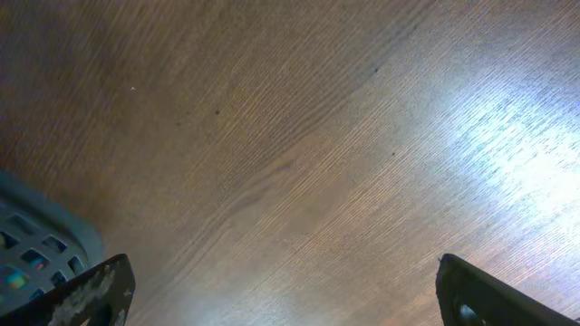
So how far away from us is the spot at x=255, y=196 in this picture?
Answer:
It's 30.6cm away.
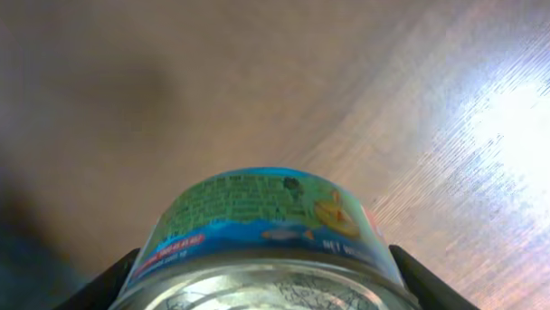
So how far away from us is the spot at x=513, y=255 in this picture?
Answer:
It's 26.3cm away.
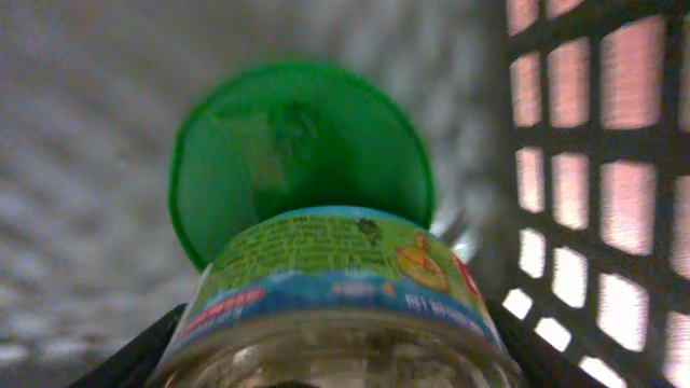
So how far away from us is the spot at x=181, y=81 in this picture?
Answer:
It's 16.0cm away.
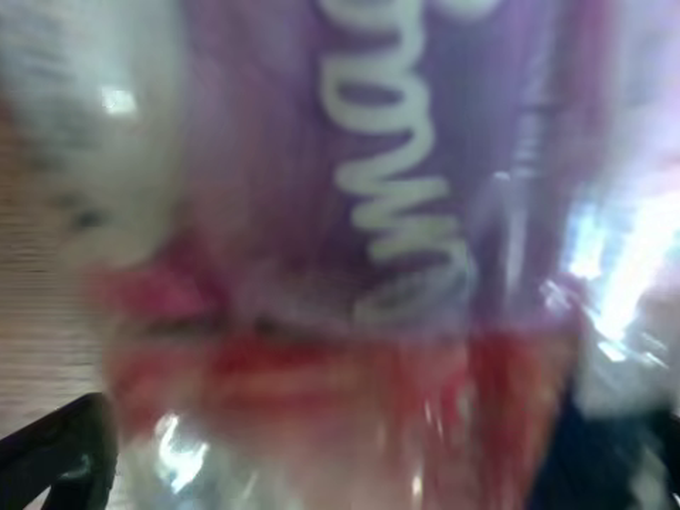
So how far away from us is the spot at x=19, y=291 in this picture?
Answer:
It's 11.6cm away.
